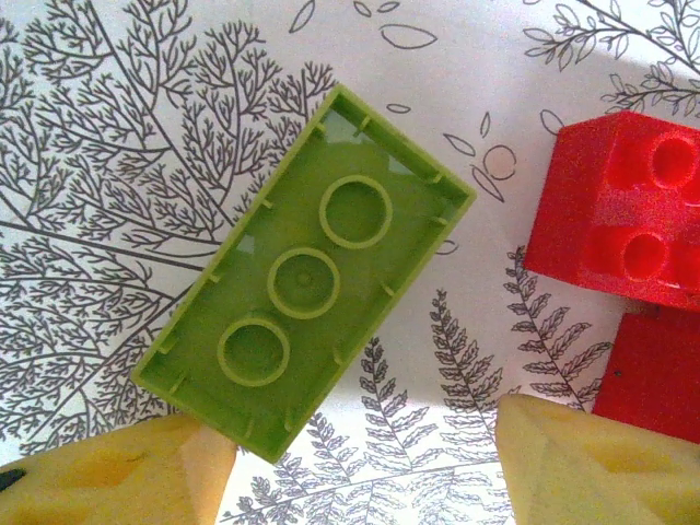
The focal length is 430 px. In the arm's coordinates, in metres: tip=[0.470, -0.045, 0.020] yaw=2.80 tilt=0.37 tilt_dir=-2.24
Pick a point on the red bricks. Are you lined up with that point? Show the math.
Red bricks: pixel (628, 208)
Spot straight below the gripper: (360, 413)
Gap right in the picture ≈ 0.044 m
Gap up in the picture ≈ 0.045 m
Picture right, in the arm's axes = (cos(yaw), sin(yaw)) = (cos(2.80), sin(2.80)) = (-0.942, 0.335)
Picture up, in the arm's axes = (-sin(yaw), cos(yaw)) = (-0.335, -0.942)
Move = gap right × picture right + gap up × picture up = 0.044 × (-0.942, 0.335) + 0.045 × (-0.335, -0.942) = (-0.057, -0.028) m
Target = tip + move = (0.470, -0.045) + (-0.057, -0.028) = (0.413, -0.073) m
Length of the move = √((-0.057)² + (-0.028)²) = 0.064 m
Lined up (within 0.02 m)? 0.064 ≥ 0.02, so no
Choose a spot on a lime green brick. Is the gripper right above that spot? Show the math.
Lime green brick: pixel (304, 280)
Spot straight below the gripper: (360, 413)
Gap right in the picture ≈ -0.011 m
Gap up in the picture ≈ 0.032 m
Picture right, in the arm's axes = (cos(yaw), sin(yaw)) = (cos(2.80), sin(2.80)) = (-0.942, 0.335)
Picture up, in the arm's axes = (-sin(yaw), cos(yaw)) = (-0.335, -0.942)
Move = gap right × picture right + gap up × picture up = -0.011 × (-0.942, 0.335) + 0.032 × (-0.335, -0.942) = (0.000, -0.034) m
Target = tip + move = (0.470, -0.045) + (0.000, -0.034) = (0.470, -0.079) m
Length of the move = √(0.000² + (-0.034)²) = 0.034 m
Lined up (within 0.02 m)? 0.034 ≥ 0.02, so no
